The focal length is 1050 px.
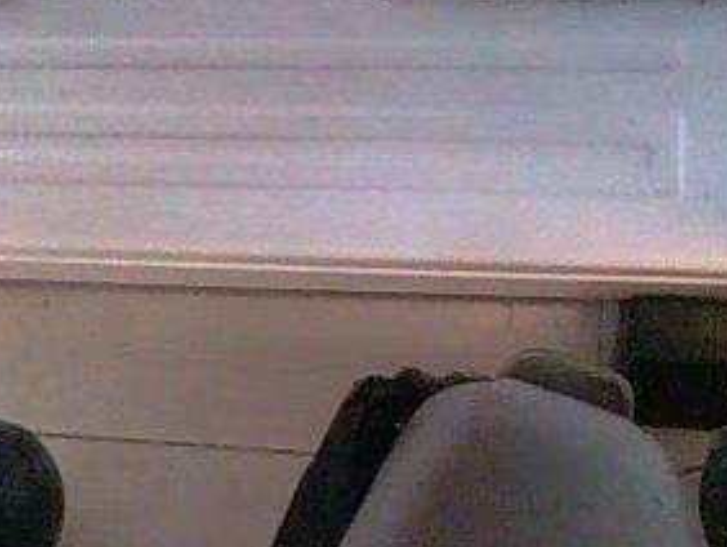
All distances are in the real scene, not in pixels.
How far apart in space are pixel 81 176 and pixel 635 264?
0.24 metres

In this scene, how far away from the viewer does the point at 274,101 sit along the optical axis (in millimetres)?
462

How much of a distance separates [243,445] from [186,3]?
0.744 ft

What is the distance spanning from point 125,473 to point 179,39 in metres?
0.23

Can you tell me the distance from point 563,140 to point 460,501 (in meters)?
0.32

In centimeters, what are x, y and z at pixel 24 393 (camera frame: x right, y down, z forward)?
(-18.8, 6.7, 57.1)

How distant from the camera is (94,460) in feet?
1.84

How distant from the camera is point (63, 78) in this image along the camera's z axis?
47.7 centimetres

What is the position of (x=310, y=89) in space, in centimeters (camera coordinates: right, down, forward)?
(-2.3, -7.9, 46.1)

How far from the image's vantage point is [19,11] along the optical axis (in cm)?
47.9

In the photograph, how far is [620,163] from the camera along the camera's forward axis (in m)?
0.44

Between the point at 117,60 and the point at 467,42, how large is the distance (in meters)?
0.16

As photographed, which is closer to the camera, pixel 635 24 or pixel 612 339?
pixel 635 24

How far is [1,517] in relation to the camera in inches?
3.44

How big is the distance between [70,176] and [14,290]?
0.13 metres

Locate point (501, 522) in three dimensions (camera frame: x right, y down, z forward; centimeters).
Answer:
(1.9, 3.4, 14.2)

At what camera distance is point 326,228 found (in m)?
0.46

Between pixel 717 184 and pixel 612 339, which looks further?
pixel 612 339

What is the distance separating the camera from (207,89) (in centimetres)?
46.7

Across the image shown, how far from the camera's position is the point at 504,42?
451 millimetres
